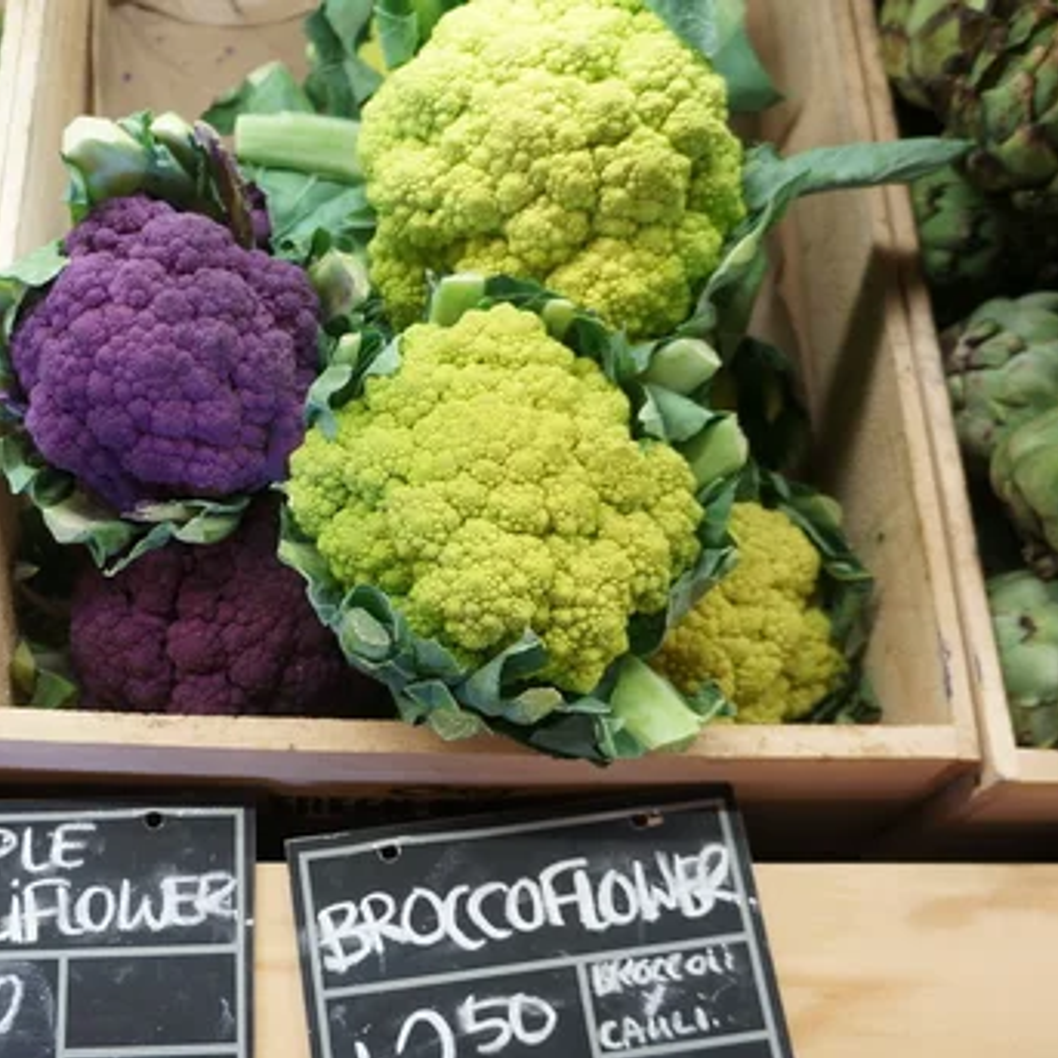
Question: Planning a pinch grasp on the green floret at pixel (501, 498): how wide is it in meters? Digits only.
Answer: 0.148

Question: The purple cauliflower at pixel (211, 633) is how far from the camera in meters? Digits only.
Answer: 0.844

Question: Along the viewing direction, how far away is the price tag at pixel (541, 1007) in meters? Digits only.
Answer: 0.784

